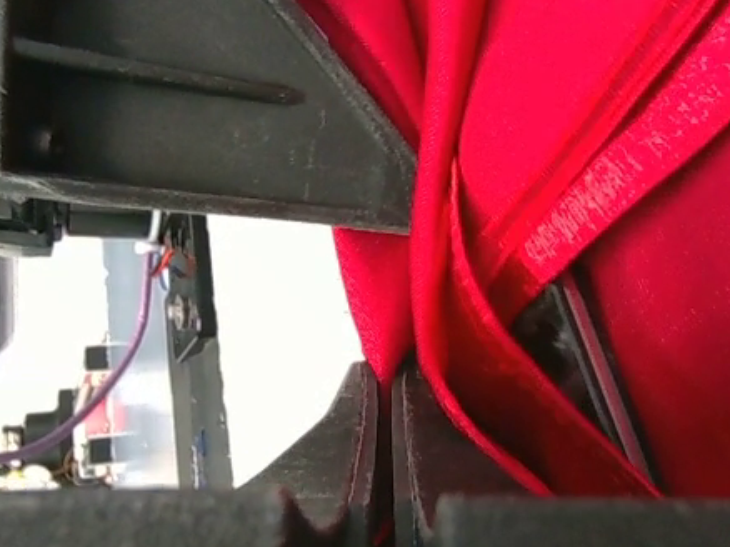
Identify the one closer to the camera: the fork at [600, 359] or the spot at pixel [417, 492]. That's the spot at pixel [417, 492].
